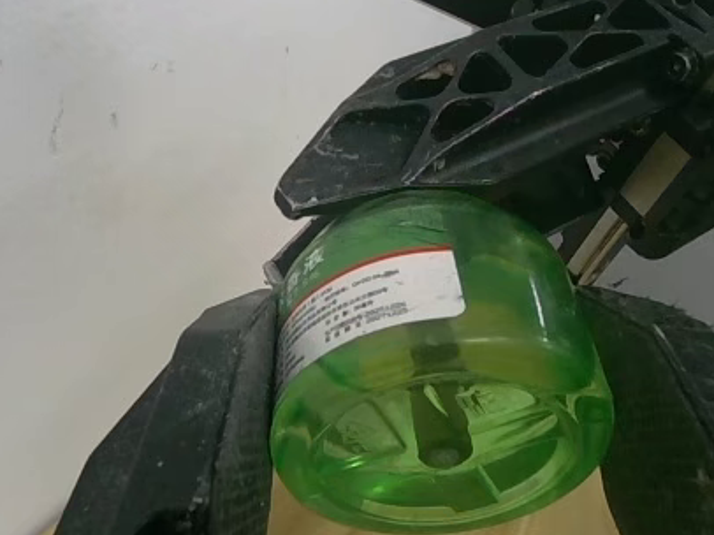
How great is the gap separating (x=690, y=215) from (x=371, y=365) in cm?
7.9

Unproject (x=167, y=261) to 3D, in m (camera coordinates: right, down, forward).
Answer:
(-0.091, -0.003, 0.337)

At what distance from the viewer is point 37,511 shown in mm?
301

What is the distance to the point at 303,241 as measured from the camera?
9.8cm

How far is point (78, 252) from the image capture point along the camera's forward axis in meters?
0.283

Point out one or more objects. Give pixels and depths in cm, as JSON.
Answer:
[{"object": "green liquid bottle", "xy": [435, 363], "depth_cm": 7.4}]

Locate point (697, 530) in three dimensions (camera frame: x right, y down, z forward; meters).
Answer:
(0.032, 0.025, 0.064)

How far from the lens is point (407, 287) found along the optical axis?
7.9 cm

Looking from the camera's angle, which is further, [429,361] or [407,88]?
[407,88]

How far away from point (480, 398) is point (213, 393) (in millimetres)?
30

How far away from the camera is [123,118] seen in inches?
11.29

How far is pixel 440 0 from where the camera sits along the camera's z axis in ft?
0.560

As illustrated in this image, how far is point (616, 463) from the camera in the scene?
3.24 inches

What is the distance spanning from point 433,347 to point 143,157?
0.844 ft

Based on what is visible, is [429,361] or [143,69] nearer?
[429,361]

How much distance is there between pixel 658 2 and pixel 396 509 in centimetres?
9.2

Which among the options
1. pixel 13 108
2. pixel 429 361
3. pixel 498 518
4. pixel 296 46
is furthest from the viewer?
pixel 296 46

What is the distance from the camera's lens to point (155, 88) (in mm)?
300
